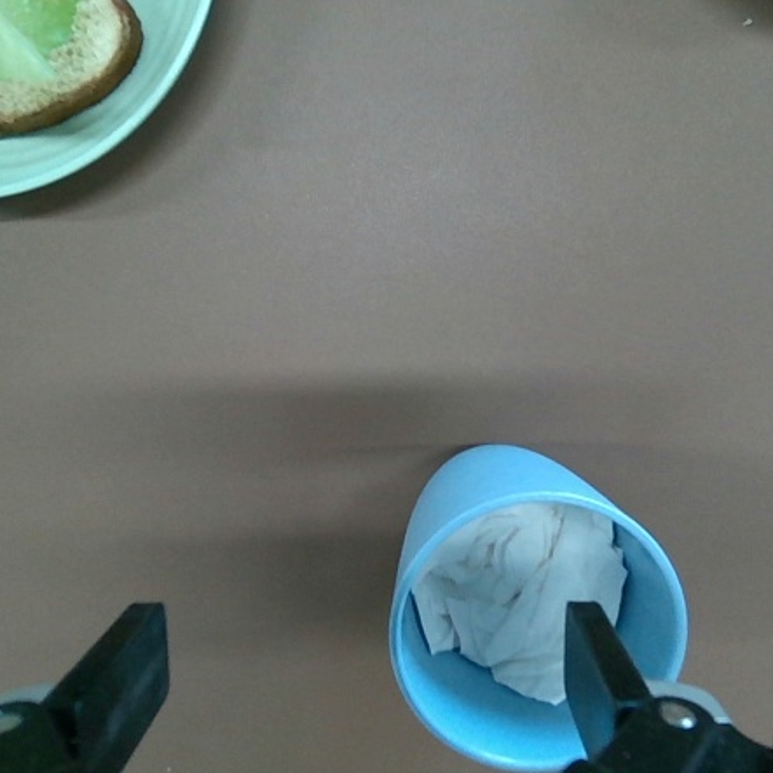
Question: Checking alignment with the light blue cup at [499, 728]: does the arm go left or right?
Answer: Right.

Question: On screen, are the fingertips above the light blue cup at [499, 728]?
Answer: Yes.

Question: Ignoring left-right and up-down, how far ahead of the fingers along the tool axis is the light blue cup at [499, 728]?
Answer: Approximately 1.1in.

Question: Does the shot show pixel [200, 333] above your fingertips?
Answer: Yes.

